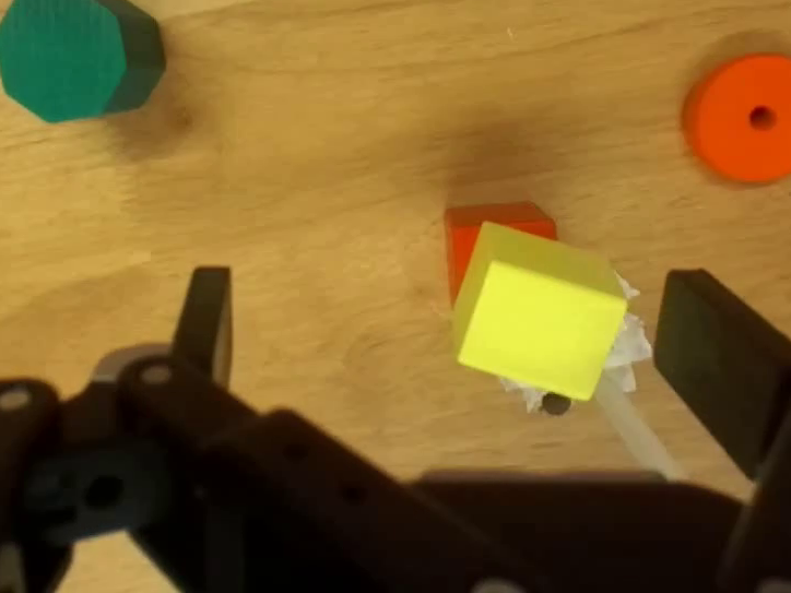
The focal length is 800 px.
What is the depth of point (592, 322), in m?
0.185
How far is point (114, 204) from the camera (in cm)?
26.5
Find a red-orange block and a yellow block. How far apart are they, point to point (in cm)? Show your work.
Red-orange block: pixel (516, 214), depth: about 23.0 cm
Yellow block: pixel (540, 301), depth: about 18.8 cm
Difference in the image plane: about 2.1 cm
Depth difference = 23.0 - 18.8 = 4.2 cm
Total distance = sqrt(difference in the image plane^2 + depth difference^2) = sqrt(2.1^2 + 4.2^2) = 4.7 cm
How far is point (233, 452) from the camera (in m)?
0.091
